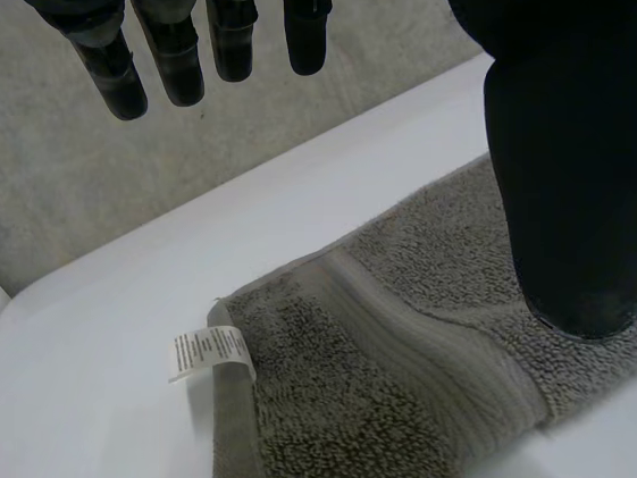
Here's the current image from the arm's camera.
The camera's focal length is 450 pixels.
true distance the spot at x=461, y=74 to the spot at x=300, y=77 ... 24.6 centimeters
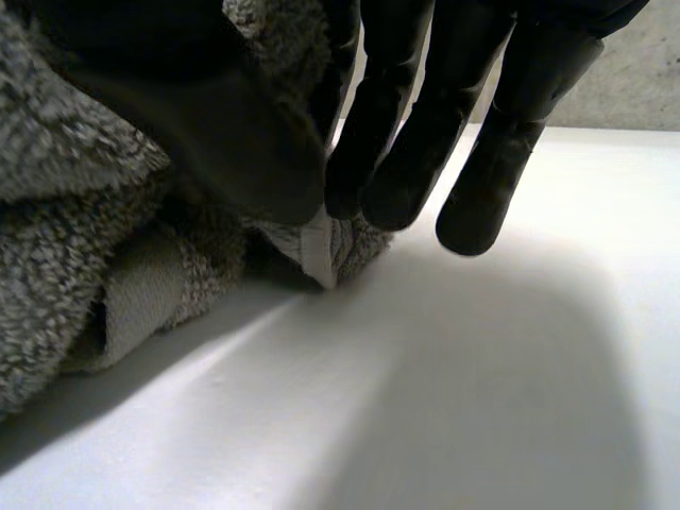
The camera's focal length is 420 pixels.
true distance the spot at x=634, y=72 to the spot at x=627, y=104 ... 3.6 centimeters
